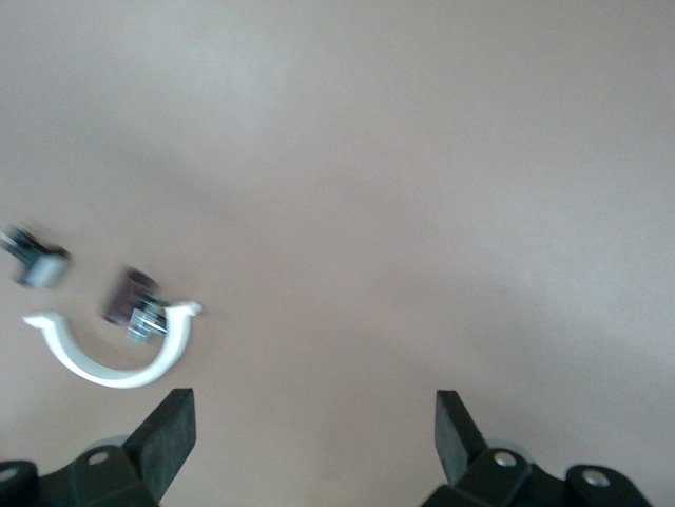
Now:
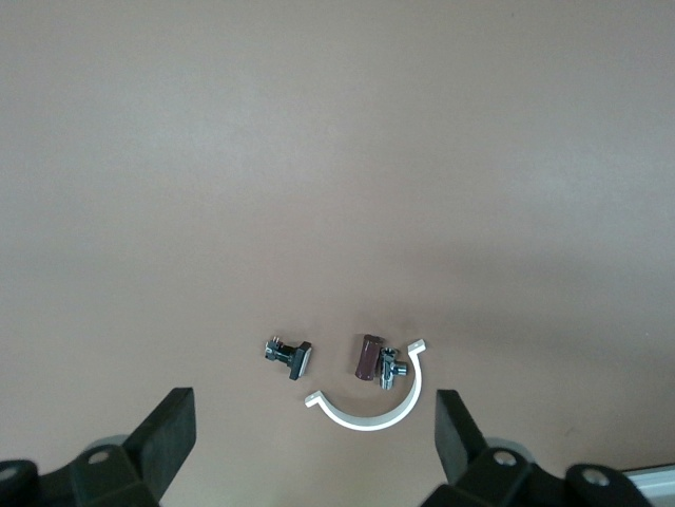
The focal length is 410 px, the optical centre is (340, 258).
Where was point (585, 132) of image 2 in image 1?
[478, 136]
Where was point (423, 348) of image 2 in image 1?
[197, 312]
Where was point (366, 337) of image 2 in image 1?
[131, 272]
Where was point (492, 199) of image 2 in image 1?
[340, 169]
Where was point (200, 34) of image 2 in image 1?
out of view
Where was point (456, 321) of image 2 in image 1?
[246, 298]
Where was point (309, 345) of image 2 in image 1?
[66, 255]
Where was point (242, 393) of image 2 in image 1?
out of view
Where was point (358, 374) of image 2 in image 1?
[102, 311]
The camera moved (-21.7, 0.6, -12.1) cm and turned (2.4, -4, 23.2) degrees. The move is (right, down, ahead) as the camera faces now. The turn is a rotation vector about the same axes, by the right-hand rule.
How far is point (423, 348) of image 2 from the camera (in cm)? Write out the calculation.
Same point in image 1: (197, 312)
Lens distortion: small
Without the rotation = (197, 312) rotated by (-2.4, 4, -23.2) degrees = (262, 374)
Disparity in x = 262 - 423 = -161 px
Pixels from centre = 262 - 340 = -78 px
Depth = (focal length · move right - pixels from centre · move ahead) / disparity = (410 · (-21.7) - (-78) · (-12.1)) / (-161) = (-8897 - 943.8) / (-161) = -9840.8 / (-161) = 61.1 cm
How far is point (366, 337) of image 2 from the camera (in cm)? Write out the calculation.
Same point in image 1: (131, 272)
Lens distortion: small
Without the rotation = (131, 272) rotated by (-2.4, 4, -23.2) degrees = (189, 362)
Disparity in x = 189 - 366 = -177 px
Pixels from centre = 189 - 340 = -151 px
Depth = (focal length · move right - pixels from centre · move ahead) / disparity = (410 · (-21.7) - (-151) · (-12.1)) / (-177) = (-8897 - 1827.1) / (-177) = -10724.1 / (-177) = 60.6 cm
